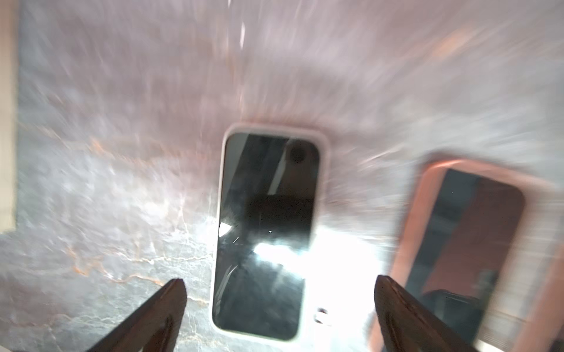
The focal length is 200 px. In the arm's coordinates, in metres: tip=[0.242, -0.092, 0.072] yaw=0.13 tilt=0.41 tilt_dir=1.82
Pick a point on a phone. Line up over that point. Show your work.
Phone: at (271, 165)
Going straight down, the gripper lands at: (284, 238)
Gap right in the image: about -0.010 m
Gap up in the image: about 0.053 m
Image right, in the arm's axes = (cos(yaw), sin(yaw)) = (cos(0.13), sin(0.13)) = (0.992, 0.130)
Image up, in the arm's axes = (-sin(yaw), cos(yaw)) = (-0.130, 0.992)
Move = gap right * image right + gap up * image up = -0.010 * (0.992, 0.130) + 0.053 * (-0.130, 0.992) = (-0.017, 0.051) m
Target = tip + move = (0.242, -0.092) + (-0.017, 0.051) = (0.225, -0.041) m
Distance to move = sqrt((-0.017)^2 + 0.051^2) = 0.054 m
Lined up before the move (within 0.02 m)? 0.054 >= 0.02, so no
